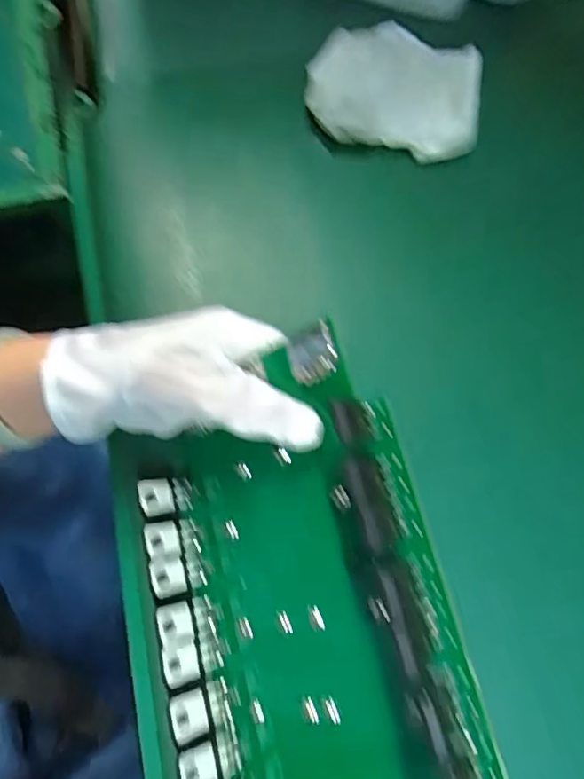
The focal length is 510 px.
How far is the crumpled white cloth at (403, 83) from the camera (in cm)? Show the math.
Opposite edges: (303, 93), (480, 93)
Physical size ≈ 13.1 cm
Size in pixels = 480 − 303 = 177 px
Distance from the camera = focal length × physical size ÷ size in pixels = 510 × 13.1 ÷ 177 = 37.7 cm
